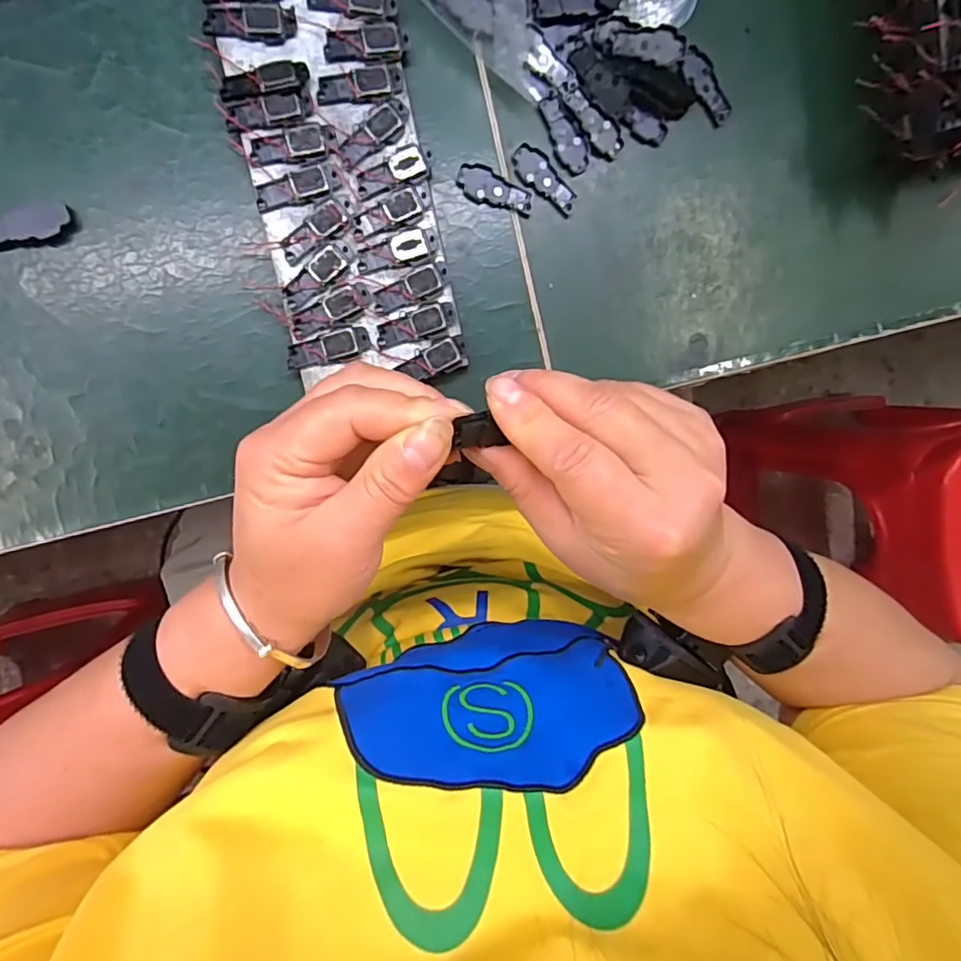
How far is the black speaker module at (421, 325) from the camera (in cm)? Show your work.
Edges: (376, 339), (456, 317)
Actual size: about 4.0 cm
Apparent size = sqrt((456 - 376)^2 + (339 - 317)^2) = 83 px
Focal length: about 570 px
Depth = focal length * actual size / apparent size = 570 * 4.0 / 83 = 27.5 cm
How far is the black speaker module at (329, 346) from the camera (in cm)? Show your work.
Edges: (288, 361), (369, 337)
Actual size: about 4.0 cm
Apparent size = sqrt((369 - 288)^2 + (361 - 337)^2) = 84 px
Depth = focal length * actual size / apparent size = 570 * 4.0 / 84 = 27.1 cm
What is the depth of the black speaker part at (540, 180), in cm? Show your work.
Edges: (514, 150), (572, 208)
Actual size: about 4.1 cm
Apparent size = sqrt((572 - 514)^2 + (208 - 150)^2) = 82 px
Depth = focal length * actual size / apparent size = 570 * 4.1 / 82 = 28.5 cm
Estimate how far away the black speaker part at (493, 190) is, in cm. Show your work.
Edges: (457, 173), (531, 209)
Actual size: about 4.1 cm
Apparent size = sqrt((531 - 457)^2 + (209 - 173)^2) = 82 px
Depth = focal length * actual size / apparent size = 570 * 4.1 / 82 = 28.5 cm
